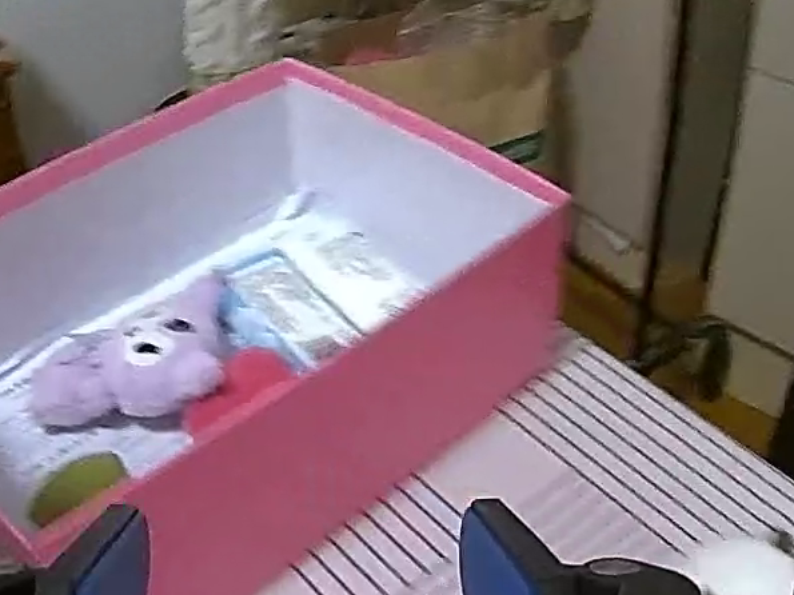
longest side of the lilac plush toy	10.3 cm.
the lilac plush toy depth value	47.7 cm.
